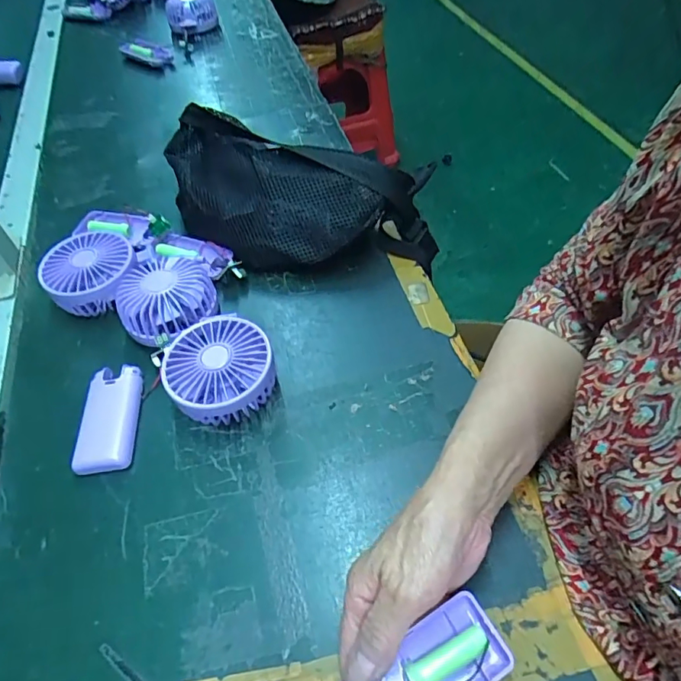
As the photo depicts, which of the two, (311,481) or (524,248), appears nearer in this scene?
(311,481)

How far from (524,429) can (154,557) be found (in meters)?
0.27

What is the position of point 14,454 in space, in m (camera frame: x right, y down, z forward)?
(-0.264, 0.092, 0.399)

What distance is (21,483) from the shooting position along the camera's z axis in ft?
1.26

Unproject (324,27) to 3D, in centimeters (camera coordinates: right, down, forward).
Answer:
(-5.1, -96.8, 152.8)

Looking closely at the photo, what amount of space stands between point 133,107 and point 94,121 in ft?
0.20

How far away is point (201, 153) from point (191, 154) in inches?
0.59

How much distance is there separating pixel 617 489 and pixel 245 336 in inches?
10.99

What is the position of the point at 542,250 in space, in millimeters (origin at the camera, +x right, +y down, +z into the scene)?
(680, -302, 1665)

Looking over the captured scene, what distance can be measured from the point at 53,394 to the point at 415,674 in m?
0.36

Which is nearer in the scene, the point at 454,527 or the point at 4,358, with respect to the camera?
the point at 454,527

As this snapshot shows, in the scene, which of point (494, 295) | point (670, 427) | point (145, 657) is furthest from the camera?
point (494, 295)

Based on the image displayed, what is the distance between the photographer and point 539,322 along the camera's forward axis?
1.168ft

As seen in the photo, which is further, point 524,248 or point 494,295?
point 524,248

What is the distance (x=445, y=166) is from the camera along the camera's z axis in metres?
1.92

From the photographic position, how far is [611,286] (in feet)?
0.96

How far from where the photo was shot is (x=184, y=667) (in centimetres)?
30.2

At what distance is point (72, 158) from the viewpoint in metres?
0.65

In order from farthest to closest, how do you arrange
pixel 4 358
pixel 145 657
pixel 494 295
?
1. pixel 494 295
2. pixel 4 358
3. pixel 145 657

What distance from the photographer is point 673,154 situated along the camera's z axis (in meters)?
0.23

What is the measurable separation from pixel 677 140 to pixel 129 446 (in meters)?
0.40

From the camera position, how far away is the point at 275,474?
14.78 inches

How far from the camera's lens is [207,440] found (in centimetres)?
39.8
